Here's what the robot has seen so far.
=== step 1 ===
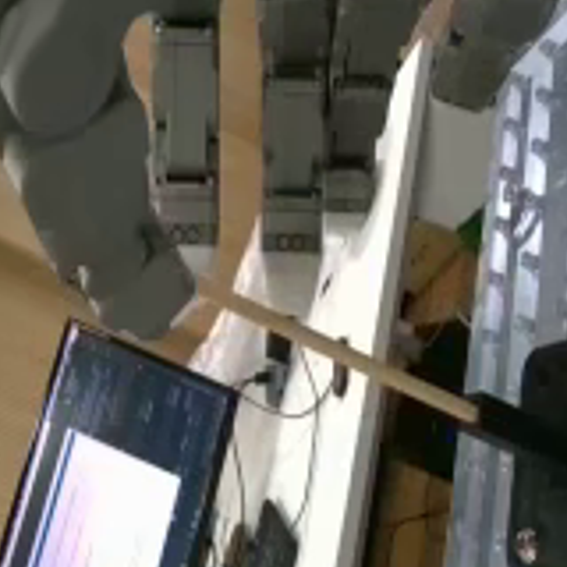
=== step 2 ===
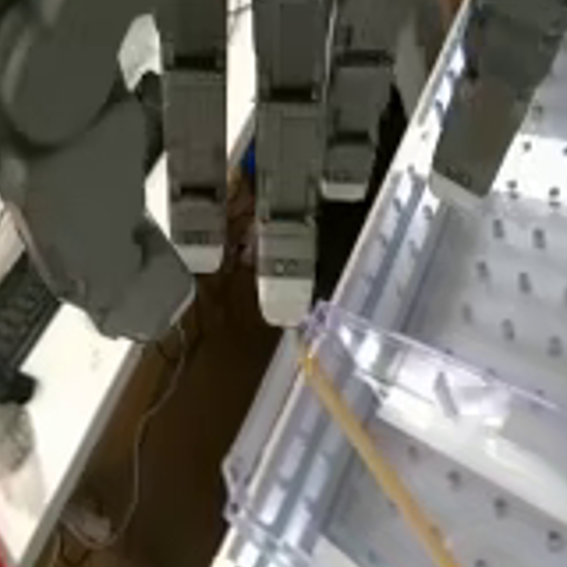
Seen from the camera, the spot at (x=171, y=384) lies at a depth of 153cm.
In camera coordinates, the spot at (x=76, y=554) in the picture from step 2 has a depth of 145cm.
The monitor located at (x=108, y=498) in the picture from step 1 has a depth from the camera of 82cm.
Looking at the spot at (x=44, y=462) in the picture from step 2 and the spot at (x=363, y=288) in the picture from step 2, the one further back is the spot at (x=44, y=462) in the picture from step 2.
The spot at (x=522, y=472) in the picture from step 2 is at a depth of 25cm.
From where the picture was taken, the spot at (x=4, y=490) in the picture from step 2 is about 57cm away.
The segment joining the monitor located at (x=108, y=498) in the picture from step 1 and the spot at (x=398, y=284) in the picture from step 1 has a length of 56cm.
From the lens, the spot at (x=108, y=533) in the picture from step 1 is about 81cm away.
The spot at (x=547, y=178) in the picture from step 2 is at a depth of 32cm.
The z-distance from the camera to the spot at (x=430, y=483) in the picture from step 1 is 156cm.
